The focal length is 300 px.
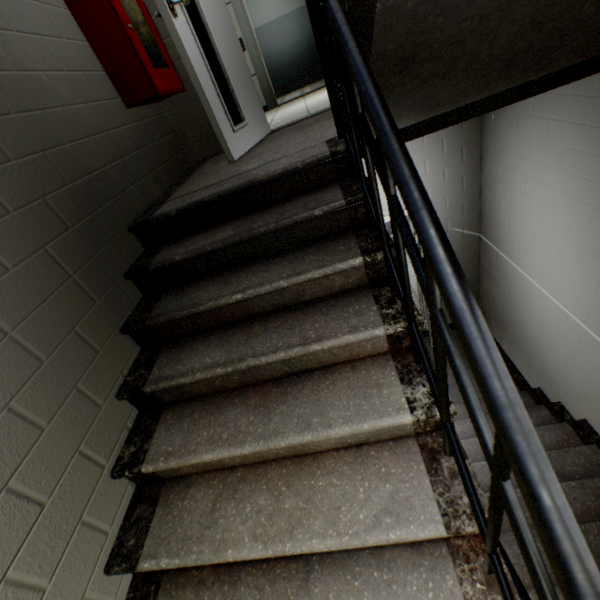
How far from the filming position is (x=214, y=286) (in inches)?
65.3

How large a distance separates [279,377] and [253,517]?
0.56 meters

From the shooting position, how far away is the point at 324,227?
163 centimetres

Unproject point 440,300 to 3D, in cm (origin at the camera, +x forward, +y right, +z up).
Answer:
(68, 32, 0)

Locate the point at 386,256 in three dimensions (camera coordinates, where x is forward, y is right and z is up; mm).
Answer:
(1242, 359, 181)

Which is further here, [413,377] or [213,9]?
[213,9]

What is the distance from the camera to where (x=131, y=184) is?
6.82 ft

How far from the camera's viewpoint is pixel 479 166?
11.3ft

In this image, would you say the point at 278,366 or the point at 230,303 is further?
the point at 230,303

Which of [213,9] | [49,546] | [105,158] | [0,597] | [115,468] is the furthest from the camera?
[213,9]

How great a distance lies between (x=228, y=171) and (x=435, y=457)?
2.19 m

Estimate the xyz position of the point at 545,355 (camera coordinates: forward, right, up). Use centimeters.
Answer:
(323, 264, -60)

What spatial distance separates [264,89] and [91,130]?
189 inches

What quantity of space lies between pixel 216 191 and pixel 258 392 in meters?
1.22

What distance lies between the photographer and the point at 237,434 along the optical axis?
1295 millimetres

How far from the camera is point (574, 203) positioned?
2.27 metres

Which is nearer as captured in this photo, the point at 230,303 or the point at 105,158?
the point at 230,303

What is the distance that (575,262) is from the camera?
2.42 metres

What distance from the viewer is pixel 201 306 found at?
1543 mm

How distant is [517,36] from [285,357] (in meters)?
1.43

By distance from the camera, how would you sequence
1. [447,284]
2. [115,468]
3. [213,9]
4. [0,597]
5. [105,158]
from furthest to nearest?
1. [213,9]
2. [105,158]
3. [115,468]
4. [0,597]
5. [447,284]

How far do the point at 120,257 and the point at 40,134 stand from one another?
0.68 meters

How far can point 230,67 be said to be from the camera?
8.29ft
